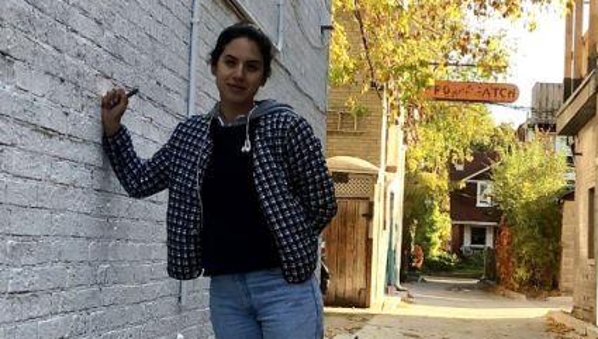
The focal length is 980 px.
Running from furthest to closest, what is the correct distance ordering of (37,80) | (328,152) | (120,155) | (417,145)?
(417,145), (328,152), (120,155), (37,80)

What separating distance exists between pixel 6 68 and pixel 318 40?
22.1 ft

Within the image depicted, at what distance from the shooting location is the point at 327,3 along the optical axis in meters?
9.86

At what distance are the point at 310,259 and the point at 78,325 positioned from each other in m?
0.91

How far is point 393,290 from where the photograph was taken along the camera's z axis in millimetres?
25566

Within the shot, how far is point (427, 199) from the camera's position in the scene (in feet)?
133

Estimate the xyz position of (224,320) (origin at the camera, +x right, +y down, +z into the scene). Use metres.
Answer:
(-0.26, 0.53, 3.47)

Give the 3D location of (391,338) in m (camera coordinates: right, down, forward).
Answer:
(1.22, 2.22, 12.78)

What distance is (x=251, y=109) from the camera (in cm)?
359

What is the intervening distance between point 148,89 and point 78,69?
2.84 feet

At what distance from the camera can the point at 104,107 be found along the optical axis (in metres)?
3.76

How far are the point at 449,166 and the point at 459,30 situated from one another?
38186 mm

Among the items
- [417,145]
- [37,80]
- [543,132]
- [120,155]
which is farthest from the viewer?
[543,132]

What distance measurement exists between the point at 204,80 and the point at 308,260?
87.5 inches

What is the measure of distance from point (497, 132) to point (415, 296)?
13239 mm

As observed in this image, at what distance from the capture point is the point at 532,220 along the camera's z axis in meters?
26.1

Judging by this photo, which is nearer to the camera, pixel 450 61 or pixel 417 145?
pixel 450 61

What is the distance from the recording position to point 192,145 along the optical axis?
11.7 feet

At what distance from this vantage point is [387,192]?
81.3 feet

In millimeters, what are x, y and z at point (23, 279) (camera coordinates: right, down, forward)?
(-853, 345, 3125)

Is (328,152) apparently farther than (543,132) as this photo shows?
No

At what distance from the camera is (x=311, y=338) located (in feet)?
11.1

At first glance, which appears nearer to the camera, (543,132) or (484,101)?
(484,101)
